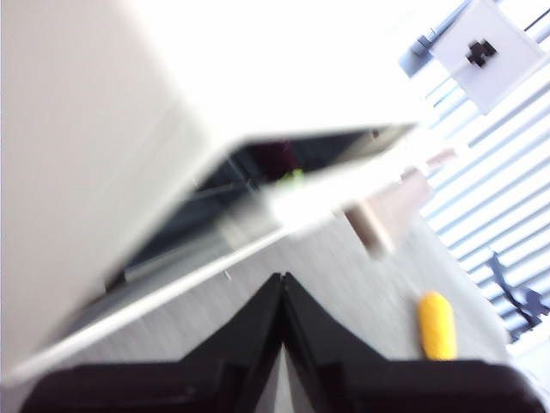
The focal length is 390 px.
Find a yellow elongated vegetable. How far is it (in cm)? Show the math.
Position in the image: (436, 320)
Opposite edges: (420, 328), (453, 324)
Apparent span = √((453 − 420)² + (328 − 324)²) = 33 px
True span ≈ 4.5 cm
Distance = focal length × true span / apparent span = 390 × 4.5 / 33 = 53.2 cm
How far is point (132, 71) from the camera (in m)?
0.096
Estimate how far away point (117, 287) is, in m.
0.188
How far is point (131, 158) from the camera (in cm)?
10.4
